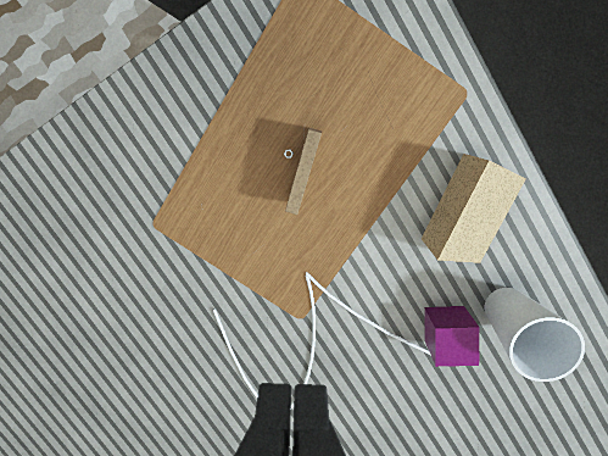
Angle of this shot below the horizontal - 73 deg
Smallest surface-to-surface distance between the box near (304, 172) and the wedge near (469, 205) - 6.1 inches
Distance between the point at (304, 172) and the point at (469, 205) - 6.9 inches
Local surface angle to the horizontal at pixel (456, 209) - 89 deg
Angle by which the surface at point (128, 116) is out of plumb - 90 deg
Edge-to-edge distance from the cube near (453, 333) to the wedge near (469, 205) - 2.4 inches
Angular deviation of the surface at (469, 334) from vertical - 89 deg
